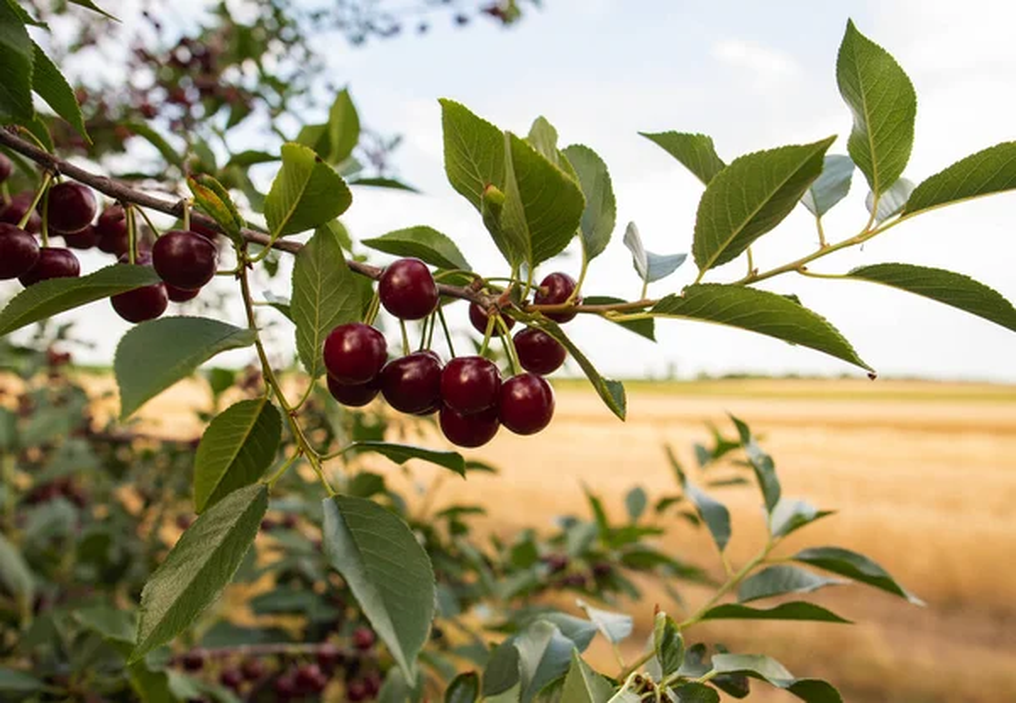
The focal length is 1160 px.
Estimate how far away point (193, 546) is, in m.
0.37
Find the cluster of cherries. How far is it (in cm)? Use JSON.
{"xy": [463, 375], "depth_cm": 39.9}
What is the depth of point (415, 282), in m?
0.39
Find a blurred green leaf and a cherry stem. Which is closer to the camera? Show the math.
Blurred green leaf: pixel (383, 573), depth ≈ 35.7 cm
Cherry stem: pixel (44, 219), depth ≈ 44.8 cm
Compare the depths: 35.7 < 44.8
Closer to the camera: blurred green leaf
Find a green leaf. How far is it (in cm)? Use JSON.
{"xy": [759, 317], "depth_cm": 36.2}
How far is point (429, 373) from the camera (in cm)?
41.1
